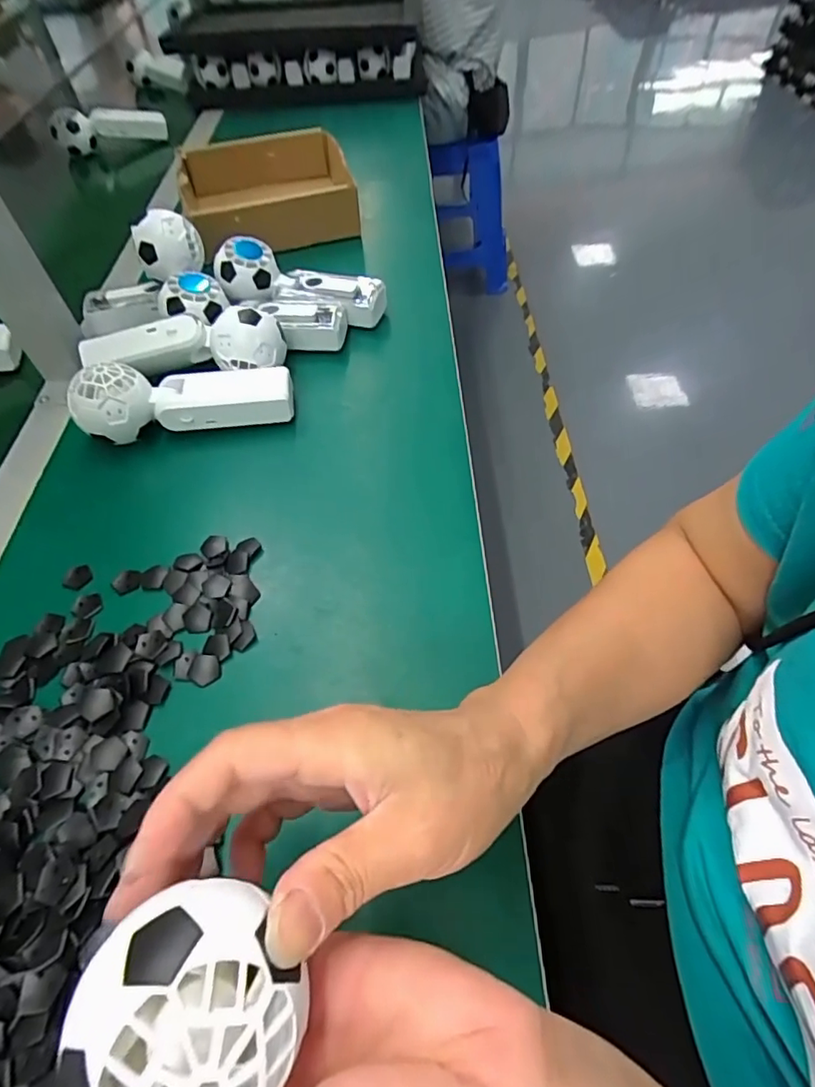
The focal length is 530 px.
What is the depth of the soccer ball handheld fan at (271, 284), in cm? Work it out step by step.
Edge pixels: (213, 263), (386, 301)
True size ≈ 17.5 cm
Size in pixels = √((386 - 213)² + (301 - 263)²) = 177 px
Distance = focal length · true size / size in pixels = 530 · 17.5 / 177 = 52.4 cm
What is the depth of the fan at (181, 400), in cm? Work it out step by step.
Edge pixels: (67, 404), (295, 404)
True size ≈ 18.4 cm
Size in pixels = 295 - 67 = 228 px
Distance = focal length · true size / size in pixels = 530 · 18.4 / 228 = 42.8 cm
